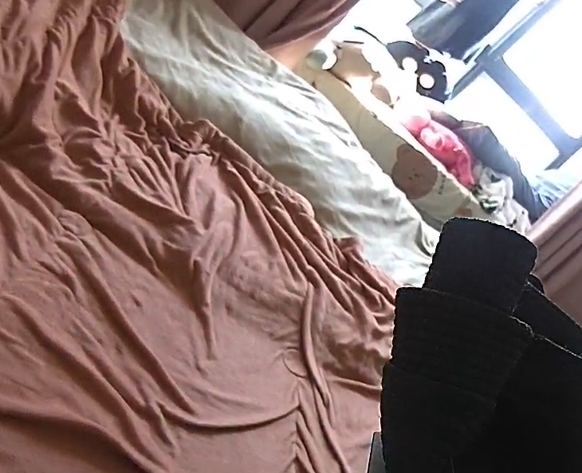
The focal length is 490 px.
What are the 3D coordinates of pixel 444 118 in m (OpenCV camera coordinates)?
(0.606, -0.499, 1.912)

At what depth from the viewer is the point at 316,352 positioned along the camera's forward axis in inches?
29.23

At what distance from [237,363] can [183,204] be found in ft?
0.945

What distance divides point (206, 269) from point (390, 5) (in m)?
1.896

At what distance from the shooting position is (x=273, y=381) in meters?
0.638

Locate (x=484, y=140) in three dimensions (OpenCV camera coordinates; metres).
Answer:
(0.757, -0.406, 1.850)

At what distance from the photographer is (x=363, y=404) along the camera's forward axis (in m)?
0.715

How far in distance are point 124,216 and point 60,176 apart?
0.114 m

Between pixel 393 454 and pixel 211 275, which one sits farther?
pixel 211 275

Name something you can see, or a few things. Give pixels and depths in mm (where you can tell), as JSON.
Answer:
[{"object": "wrinkled rust-brown sheet", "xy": [84, 259], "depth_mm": 577}, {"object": "beige blanket", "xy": [259, 100], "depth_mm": 1143}, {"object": "ribbed knit band", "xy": [458, 339]}]

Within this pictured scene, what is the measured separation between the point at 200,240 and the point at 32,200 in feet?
0.855

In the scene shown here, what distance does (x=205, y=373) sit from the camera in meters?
0.570

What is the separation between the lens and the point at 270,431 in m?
0.557

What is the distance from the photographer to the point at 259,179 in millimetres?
1021

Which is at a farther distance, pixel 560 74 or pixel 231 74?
pixel 560 74

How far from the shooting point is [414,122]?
1.848 m

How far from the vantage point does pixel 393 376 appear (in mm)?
98

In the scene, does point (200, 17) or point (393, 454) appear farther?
point (200, 17)
